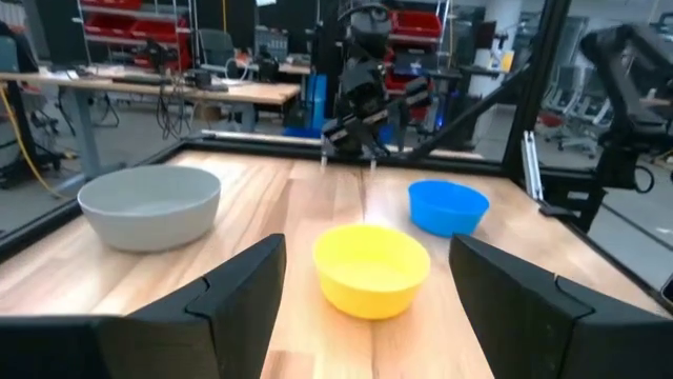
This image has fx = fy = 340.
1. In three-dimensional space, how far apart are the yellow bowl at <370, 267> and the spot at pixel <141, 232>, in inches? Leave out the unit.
10.3
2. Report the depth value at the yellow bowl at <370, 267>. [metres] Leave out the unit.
0.398
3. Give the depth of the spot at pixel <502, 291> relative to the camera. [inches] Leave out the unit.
3.1
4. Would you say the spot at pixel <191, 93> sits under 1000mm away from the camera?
no
